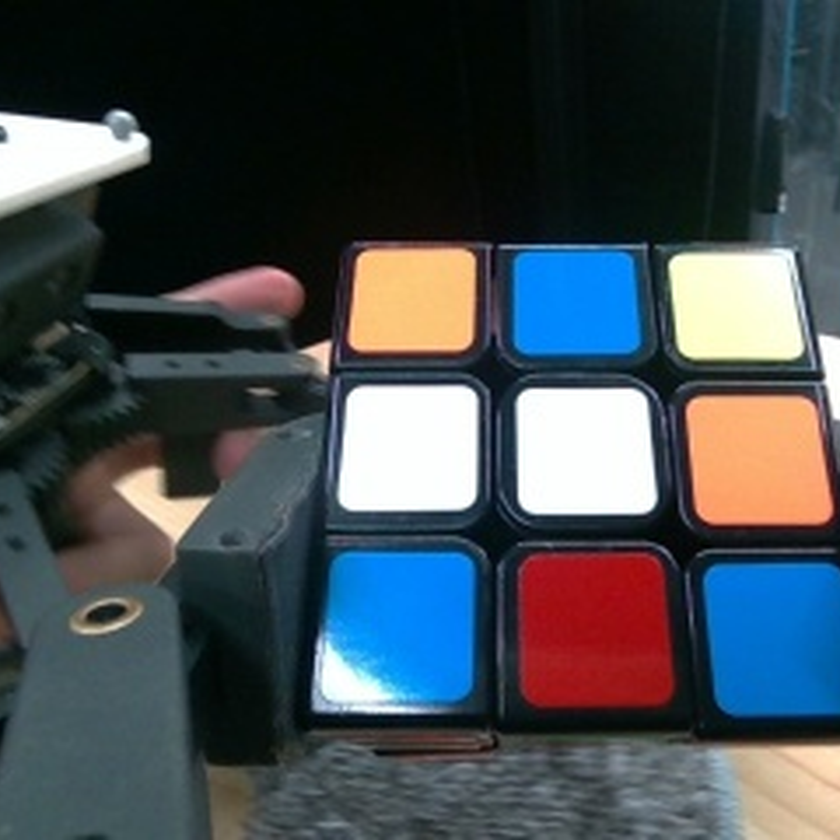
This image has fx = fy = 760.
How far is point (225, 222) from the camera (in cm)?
111.7
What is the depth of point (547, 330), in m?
0.090
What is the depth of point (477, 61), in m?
1.445
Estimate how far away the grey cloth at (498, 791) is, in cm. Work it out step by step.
True size: about 12.7 cm
Edge pixels: (257, 791), (736, 791)
Size in the image = 736 - 257 = 479 px
Distance from the camera = focal length * true size / size in the image = 760 * 12.7 / 479 = 20.2 cm
